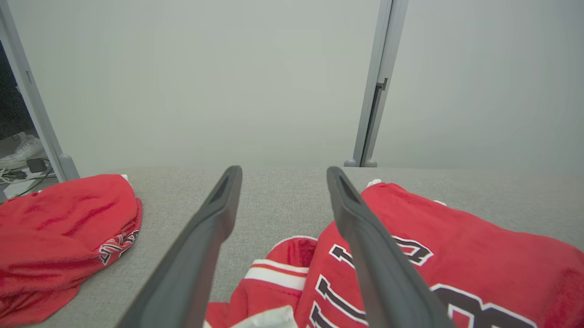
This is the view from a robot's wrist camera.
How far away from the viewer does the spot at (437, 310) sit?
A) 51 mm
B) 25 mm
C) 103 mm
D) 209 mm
A
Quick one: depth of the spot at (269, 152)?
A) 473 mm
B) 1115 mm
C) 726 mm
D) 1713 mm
C
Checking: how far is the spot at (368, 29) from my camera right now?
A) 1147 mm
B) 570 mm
B
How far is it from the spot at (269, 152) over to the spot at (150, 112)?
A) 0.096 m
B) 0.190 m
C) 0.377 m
C
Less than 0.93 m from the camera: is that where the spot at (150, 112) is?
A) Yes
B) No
A
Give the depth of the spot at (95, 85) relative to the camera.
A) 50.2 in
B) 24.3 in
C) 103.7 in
B
